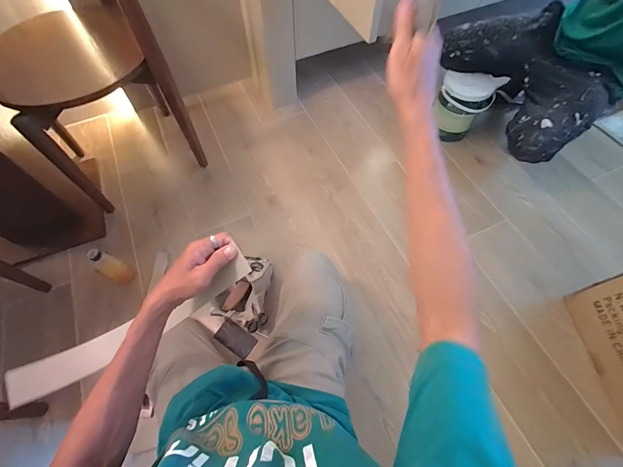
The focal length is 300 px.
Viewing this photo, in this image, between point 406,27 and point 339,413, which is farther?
point 339,413

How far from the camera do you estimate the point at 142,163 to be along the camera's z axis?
1292 millimetres

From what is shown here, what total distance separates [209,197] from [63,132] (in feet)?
2.54

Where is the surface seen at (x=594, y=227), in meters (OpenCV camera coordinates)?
(0.972, -0.020, 1.062)

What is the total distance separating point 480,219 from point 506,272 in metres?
0.25

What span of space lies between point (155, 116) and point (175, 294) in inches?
51.53

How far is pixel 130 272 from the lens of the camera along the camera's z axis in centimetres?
100.3

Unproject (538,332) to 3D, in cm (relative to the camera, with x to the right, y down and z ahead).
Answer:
(79.3, 34.8, 107.2)

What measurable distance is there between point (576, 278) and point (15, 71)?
2166 millimetres

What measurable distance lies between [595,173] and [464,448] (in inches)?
60.18

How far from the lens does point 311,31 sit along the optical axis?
1.20m

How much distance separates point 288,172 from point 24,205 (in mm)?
1162

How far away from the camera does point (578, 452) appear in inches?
30.74

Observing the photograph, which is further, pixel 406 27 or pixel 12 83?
pixel 12 83

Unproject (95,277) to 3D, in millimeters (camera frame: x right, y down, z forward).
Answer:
(-733, 148, 999)

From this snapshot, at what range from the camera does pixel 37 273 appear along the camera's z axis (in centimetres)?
104.6

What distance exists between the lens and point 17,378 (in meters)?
0.44

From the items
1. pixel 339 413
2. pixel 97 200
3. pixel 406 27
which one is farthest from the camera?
pixel 97 200

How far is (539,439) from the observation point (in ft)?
2.77

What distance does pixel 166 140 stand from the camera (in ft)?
4.40

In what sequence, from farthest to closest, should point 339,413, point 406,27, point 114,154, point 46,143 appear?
point 114,154 → point 46,143 → point 339,413 → point 406,27

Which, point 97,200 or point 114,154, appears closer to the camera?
point 97,200

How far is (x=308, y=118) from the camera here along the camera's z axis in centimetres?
136.5
